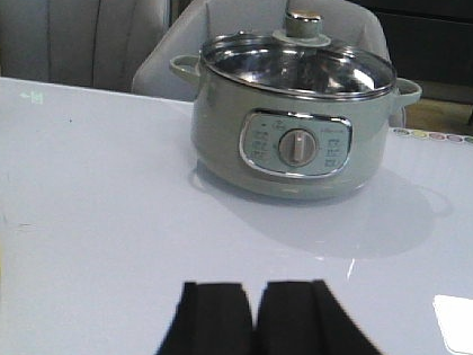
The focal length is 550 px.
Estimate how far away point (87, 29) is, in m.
1.512
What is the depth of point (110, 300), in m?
0.475
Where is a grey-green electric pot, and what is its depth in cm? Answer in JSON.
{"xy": [291, 115], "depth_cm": 57.5}
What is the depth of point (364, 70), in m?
0.671
